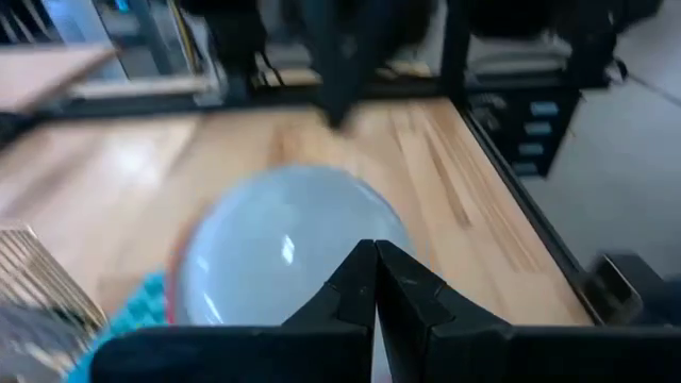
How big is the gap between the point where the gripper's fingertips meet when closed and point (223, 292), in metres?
0.056

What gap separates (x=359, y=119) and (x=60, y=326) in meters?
0.449

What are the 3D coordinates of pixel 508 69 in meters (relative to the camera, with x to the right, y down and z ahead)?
(0.305, -0.231, 0.634)

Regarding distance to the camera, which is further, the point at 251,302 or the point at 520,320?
the point at 520,320

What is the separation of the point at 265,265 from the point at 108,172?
0.464 m

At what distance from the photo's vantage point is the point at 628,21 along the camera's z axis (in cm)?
52.2

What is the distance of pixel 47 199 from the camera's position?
1.425ft

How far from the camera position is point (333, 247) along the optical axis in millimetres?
133

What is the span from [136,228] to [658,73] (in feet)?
11.008

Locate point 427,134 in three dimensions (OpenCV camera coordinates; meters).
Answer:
(0.126, -0.090, 0.517)

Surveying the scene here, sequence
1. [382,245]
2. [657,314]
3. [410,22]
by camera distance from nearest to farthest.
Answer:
[382,245] < [410,22] < [657,314]

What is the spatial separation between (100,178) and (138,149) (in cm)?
7.4

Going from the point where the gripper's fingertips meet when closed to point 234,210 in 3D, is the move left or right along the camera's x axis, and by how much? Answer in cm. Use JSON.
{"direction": "left", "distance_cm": 5.3}

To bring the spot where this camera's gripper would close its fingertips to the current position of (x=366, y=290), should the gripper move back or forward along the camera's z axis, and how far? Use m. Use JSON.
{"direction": "back", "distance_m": 0.039}

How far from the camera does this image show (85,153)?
1.711 feet

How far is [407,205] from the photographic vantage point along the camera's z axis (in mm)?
393

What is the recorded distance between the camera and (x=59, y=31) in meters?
2.334

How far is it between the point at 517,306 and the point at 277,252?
24.3cm

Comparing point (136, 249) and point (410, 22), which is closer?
point (410, 22)

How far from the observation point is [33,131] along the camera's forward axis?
0.590 m

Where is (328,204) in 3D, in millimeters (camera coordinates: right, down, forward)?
(-6, 4, 142)

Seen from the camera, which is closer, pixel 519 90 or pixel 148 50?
pixel 519 90

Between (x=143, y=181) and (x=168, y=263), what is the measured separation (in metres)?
0.171

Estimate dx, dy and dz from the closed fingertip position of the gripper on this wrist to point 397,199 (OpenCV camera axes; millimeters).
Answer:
(53, -13, 295)

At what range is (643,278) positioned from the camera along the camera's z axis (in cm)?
23.8

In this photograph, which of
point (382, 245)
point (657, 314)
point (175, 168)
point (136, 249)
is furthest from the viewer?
point (175, 168)

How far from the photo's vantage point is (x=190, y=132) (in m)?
0.557
